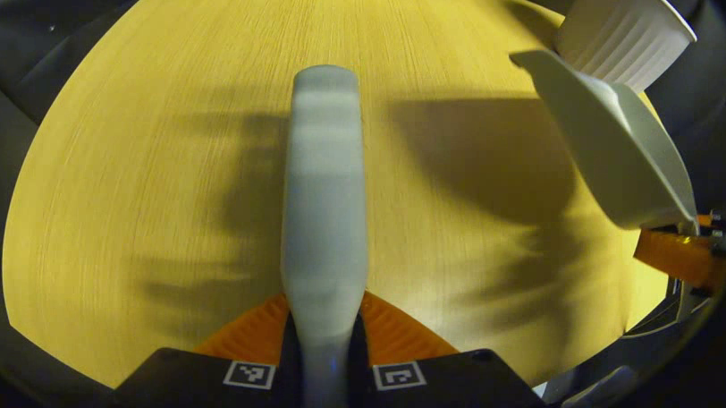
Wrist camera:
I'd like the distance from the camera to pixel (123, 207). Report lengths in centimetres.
Estimated at 16.0 cm.
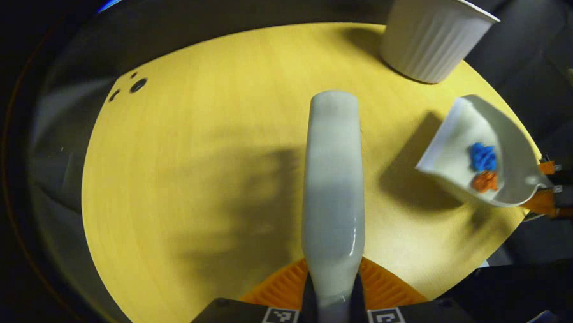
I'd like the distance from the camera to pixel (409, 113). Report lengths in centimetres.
Estimated at 28.0 cm.
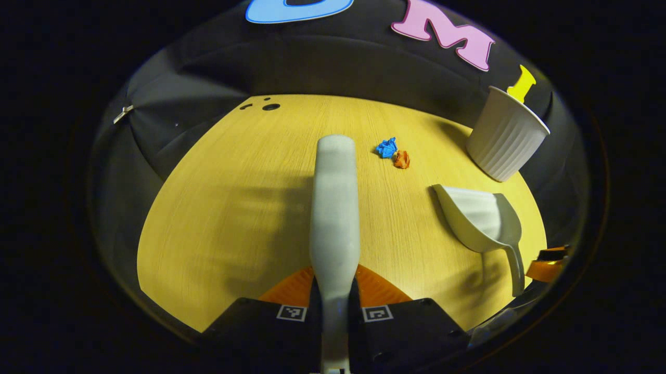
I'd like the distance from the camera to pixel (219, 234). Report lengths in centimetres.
Estimated at 17.5 cm.
